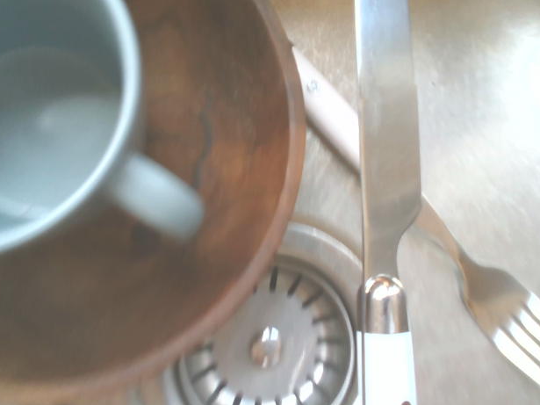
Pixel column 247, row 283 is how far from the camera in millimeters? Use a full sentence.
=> Pixel column 247, row 283 appears at a camera distance of 184mm.
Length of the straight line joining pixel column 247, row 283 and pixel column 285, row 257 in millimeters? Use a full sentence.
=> The distance separating pixel column 247, row 283 and pixel column 285, row 257 is roughly 56mm.
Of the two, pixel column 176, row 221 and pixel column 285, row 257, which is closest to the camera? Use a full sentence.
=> Of the two, pixel column 176, row 221 and pixel column 285, row 257, the one nearest the camera is pixel column 176, row 221.
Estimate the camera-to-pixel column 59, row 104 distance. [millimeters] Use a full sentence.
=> In this image, the depth of pixel column 59, row 104 is roughly 223mm.
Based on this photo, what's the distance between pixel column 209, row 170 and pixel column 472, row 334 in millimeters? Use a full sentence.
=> A straight line from pixel column 209, row 170 to pixel column 472, row 334 would be 139mm long.
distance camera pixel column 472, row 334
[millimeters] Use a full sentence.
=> Pixel column 472, row 334 sits 243mm from the camera.
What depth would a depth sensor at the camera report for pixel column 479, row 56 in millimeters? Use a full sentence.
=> From the lens, pixel column 479, row 56 is about 254mm away.
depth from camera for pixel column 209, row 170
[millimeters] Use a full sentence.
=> Seen from the camera, pixel column 209, row 170 lies at a depth of 228mm.
